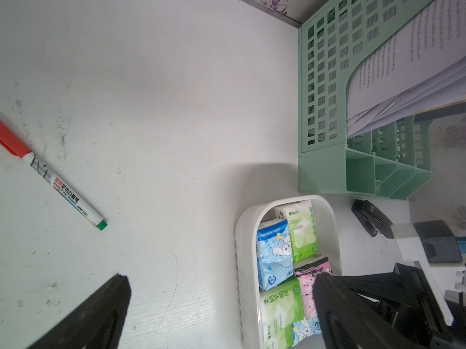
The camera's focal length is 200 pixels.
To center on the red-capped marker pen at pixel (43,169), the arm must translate left.
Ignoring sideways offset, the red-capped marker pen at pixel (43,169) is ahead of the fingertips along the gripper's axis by 117 mm.
